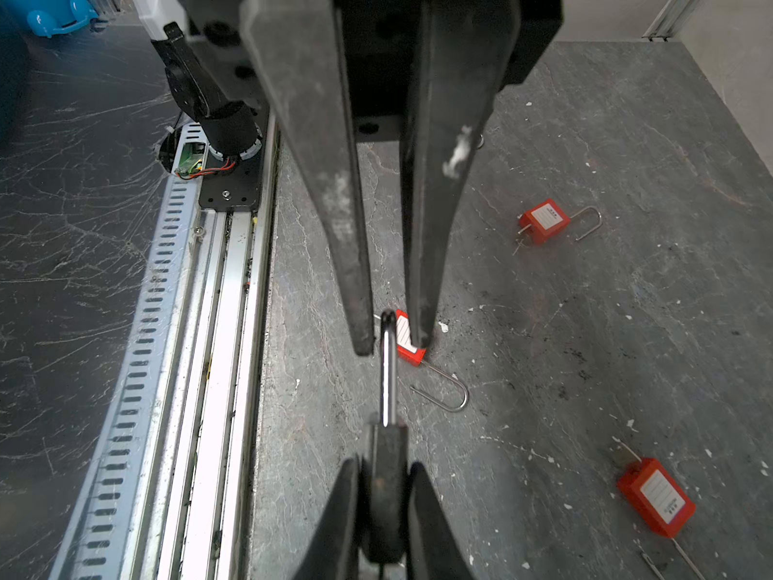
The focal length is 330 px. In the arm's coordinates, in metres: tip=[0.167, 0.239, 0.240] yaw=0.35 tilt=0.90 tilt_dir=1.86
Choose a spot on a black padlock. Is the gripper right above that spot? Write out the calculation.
Black padlock: at (383, 494)
Where the gripper would land: (379, 476)
Gap right in the image ≈ 0.000 m
Gap up in the image ≈ -0.003 m
Image right, in the arm's axes = (cos(yaw), sin(yaw)) = (cos(0.35), sin(0.35)) = (0.939, 0.343)
Image up, in the arm's axes = (-sin(yaw), cos(yaw)) = (-0.343, 0.939)
Move = gap right × image right + gap up × image up = 0.000 × (0.939, 0.343) + (-0.003) × (-0.343, 0.939) = (0.001, -0.003) m
Target = tip + move = (0.167, 0.239) + (0.001, -0.003) = (0.168, 0.236) m
Distance to move = √(0.001² + (-0.003)²) = 0.003 m
Lined up (within 0.02 m)? 0.003 < 0.02, so yes
